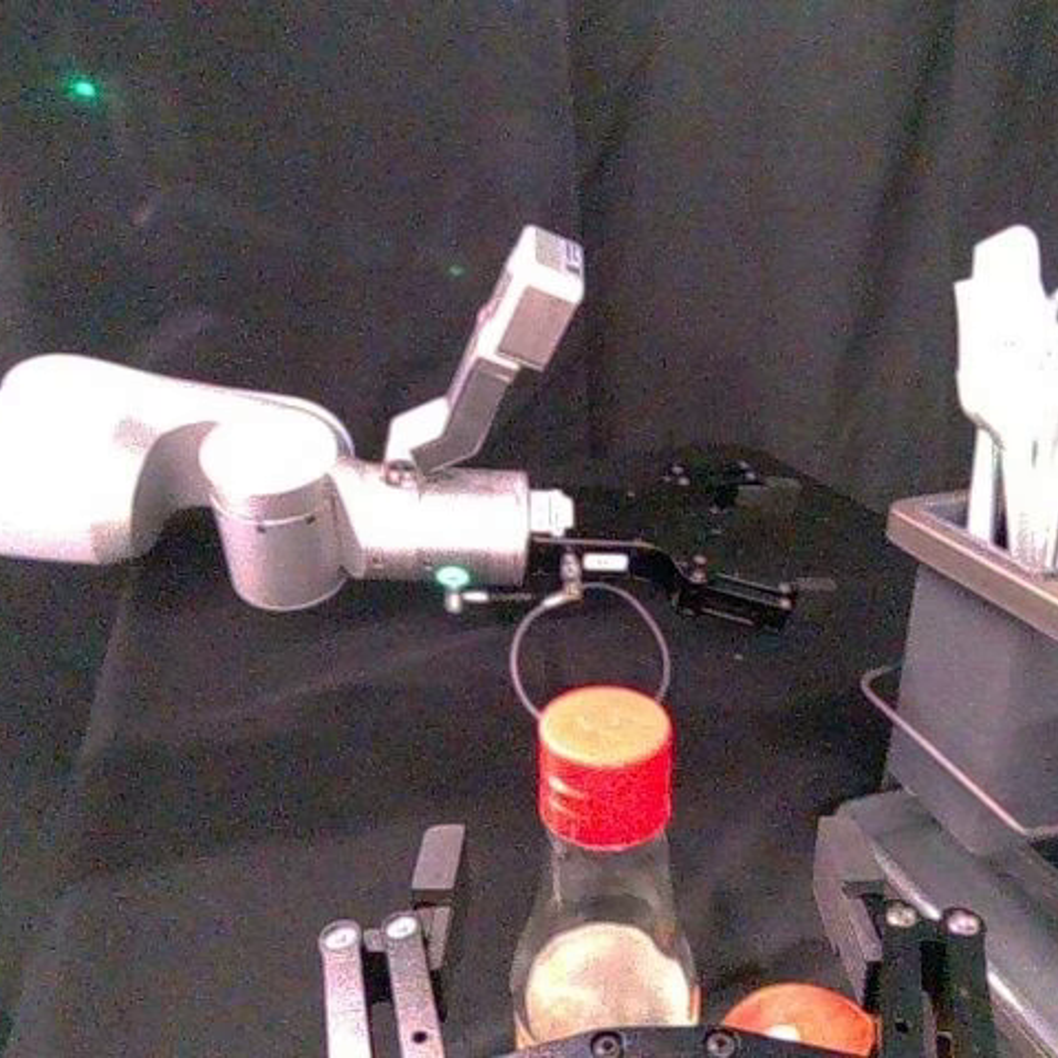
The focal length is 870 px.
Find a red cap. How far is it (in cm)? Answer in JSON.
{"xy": [607, 737], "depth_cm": 18.7}
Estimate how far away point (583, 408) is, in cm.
86.1
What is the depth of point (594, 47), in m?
0.734
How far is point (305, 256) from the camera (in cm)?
74.3
